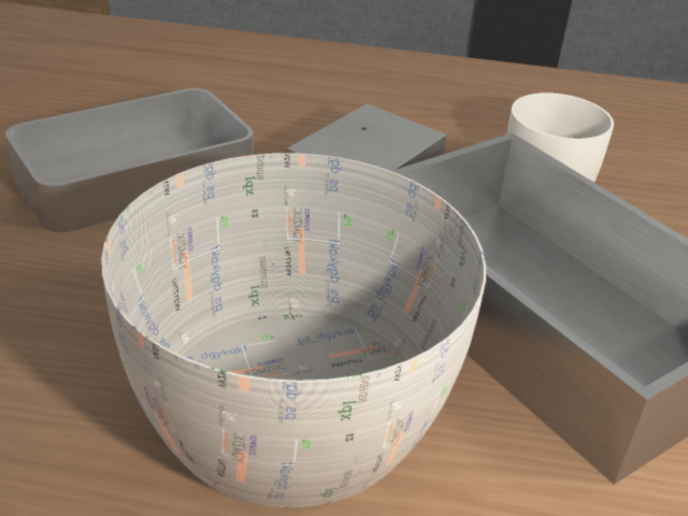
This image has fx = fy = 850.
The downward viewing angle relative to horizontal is 36 degrees.
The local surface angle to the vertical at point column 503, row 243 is 90 degrees.
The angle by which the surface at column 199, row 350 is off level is 0 degrees.
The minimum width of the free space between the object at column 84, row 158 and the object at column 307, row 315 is 15 cm.
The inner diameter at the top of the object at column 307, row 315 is 21 cm.
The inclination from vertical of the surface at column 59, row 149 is 0 degrees.
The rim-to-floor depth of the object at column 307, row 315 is 12 cm.
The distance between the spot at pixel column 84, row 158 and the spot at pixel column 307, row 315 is 29 cm.
